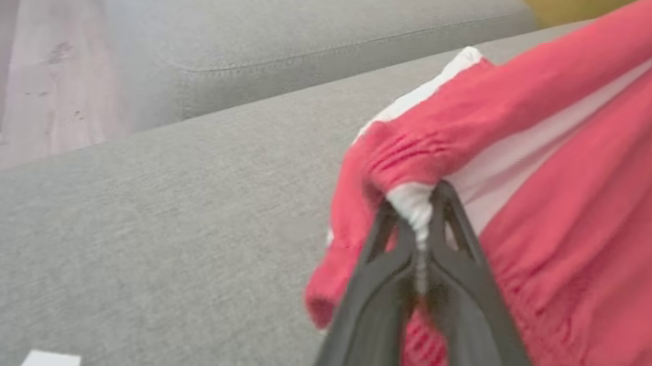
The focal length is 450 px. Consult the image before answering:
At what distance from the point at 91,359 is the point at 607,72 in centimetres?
21.0

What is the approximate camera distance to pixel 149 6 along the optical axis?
602 millimetres

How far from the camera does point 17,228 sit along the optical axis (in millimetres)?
256

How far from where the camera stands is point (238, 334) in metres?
0.189

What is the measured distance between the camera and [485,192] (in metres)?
0.113

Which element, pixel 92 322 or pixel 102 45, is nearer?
pixel 92 322

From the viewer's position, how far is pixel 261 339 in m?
0.186

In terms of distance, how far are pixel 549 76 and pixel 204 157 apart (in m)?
0.217

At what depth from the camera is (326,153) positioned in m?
0.279

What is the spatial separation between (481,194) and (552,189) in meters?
0.022

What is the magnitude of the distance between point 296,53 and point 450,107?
419 millimetres

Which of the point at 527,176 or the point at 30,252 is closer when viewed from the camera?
the point at 527,176

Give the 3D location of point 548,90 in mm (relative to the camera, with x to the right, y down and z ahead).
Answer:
(65, -27, 121)

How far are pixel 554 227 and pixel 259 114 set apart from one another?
0.253m

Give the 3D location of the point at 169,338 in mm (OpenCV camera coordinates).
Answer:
(-59, 60, 191)

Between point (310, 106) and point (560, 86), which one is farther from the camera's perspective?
point (310, 106)

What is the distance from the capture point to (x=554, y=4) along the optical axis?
651 mm

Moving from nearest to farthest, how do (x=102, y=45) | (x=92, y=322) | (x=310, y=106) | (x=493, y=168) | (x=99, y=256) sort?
(x=493, y=168), (x=92, y=322), (x=99, y=256), (x=310, y=106), (x=102, y=45)

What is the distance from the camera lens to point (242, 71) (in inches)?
19.58

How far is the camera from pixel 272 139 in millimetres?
301

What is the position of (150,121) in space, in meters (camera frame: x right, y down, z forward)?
(-0.189, -0.069, 0.538)

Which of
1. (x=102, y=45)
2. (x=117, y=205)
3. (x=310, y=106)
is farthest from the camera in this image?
(x=102, y=45)
